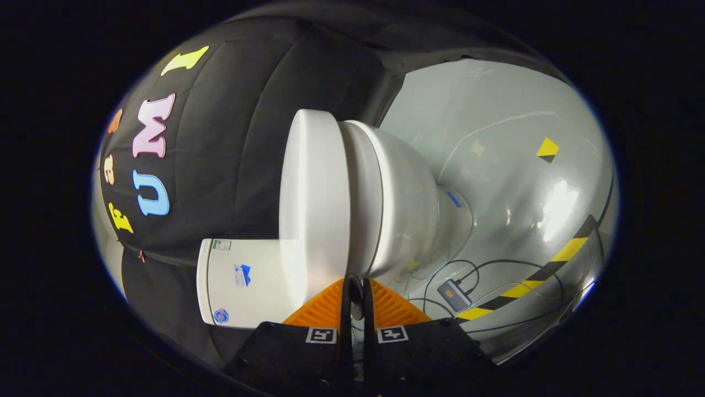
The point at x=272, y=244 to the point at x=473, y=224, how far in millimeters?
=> Around 564 millimetres
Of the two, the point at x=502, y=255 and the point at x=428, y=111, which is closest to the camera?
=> The point at x=502, y=255
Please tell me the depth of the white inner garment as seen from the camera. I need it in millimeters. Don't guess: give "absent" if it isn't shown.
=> absent
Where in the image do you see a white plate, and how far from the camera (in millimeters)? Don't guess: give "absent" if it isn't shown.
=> absent
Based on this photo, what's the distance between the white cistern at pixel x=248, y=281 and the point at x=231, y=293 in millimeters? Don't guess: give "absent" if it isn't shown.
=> Around 69 millimetres
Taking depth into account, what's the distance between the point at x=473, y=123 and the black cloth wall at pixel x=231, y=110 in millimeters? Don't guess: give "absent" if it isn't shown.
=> Around 860 millimetres
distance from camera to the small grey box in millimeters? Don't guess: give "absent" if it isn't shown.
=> Around 385 millimetres
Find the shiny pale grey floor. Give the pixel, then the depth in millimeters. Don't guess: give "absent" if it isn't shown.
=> x=495, y=137, 327 millimetres
